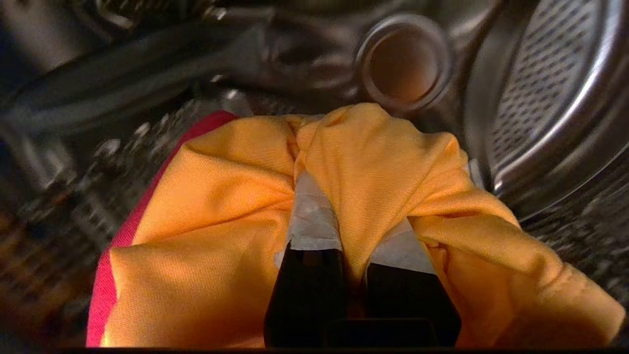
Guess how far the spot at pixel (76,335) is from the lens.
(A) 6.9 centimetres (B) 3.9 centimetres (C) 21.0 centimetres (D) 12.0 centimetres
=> (C) 21.0 centimetres
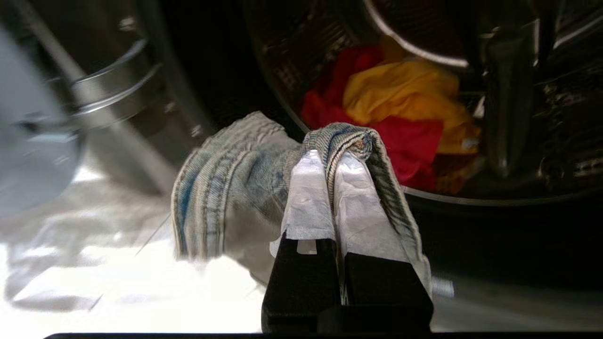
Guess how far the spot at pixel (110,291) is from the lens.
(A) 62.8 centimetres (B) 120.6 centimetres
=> (A) 62.8 centimetres
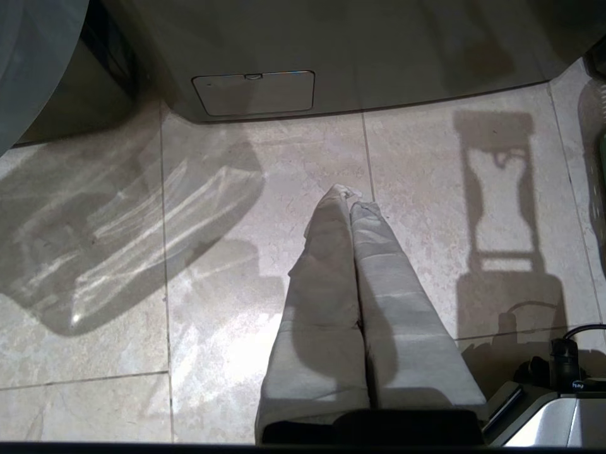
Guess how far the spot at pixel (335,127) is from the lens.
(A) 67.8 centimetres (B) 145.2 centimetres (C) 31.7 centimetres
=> (A) 67.8 centimetres
